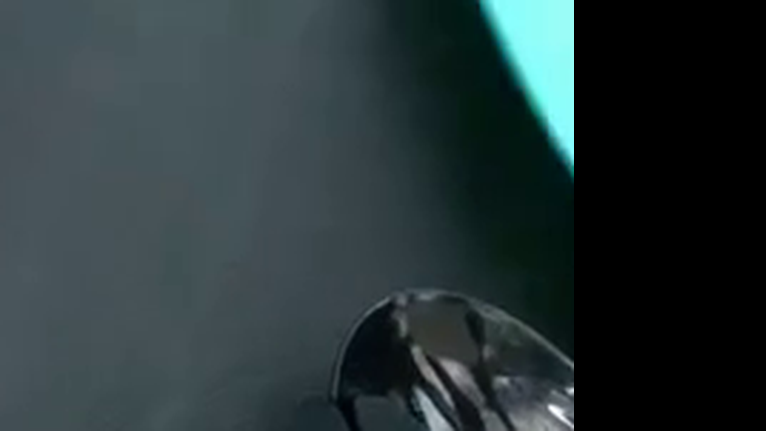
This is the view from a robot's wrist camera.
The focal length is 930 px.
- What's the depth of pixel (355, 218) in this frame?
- Approx. 13.9 centimetres.
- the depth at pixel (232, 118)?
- Approx. 14.2 centimetres.
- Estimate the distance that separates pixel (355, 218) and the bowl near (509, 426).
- Approx. 3.8 centimetres.
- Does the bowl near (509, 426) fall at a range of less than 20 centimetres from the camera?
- Yes.
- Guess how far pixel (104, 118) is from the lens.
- Approx. 13.6 centimetres.
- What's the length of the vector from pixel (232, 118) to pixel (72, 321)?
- Approx. 4.0 centimetres.
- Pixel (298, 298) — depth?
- Approx. 13.1 centimetres.
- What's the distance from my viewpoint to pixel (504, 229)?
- Approx. 14.4 centimetres.
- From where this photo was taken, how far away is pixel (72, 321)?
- Approx. 12.2 centimetres.
